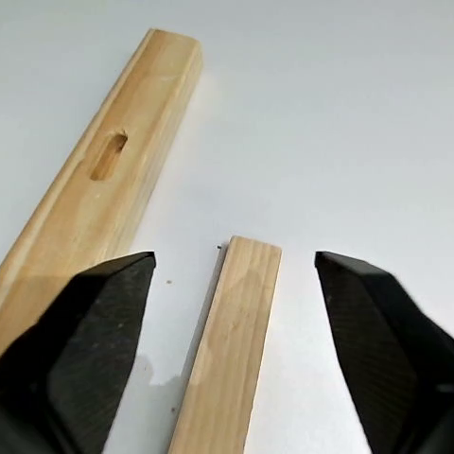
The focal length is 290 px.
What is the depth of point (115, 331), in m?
0.07
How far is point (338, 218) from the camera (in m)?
0.16
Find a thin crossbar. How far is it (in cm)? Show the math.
Position in the image: (229, 359)
Opposite edges: (198, 343), (261, 359)
Span in the image = sqrt((261 - 198)^2 + (359 - 343)^2) = 65 px
Physical span: about 2.5 cm
Depth = focal length * physical span / span in the image = 290 * 2.5 / 65 = 11.2 cm
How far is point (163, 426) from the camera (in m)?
0.11
